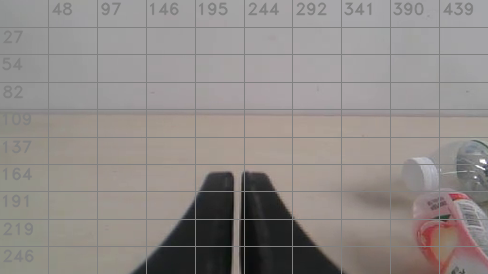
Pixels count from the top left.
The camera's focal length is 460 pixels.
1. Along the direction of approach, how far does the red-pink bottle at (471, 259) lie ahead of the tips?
152 millimeters from the fingertips.
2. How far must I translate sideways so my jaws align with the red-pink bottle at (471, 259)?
Should be 155 millimeters right.
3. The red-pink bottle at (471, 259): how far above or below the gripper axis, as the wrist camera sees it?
Should be 150 millimeters down.
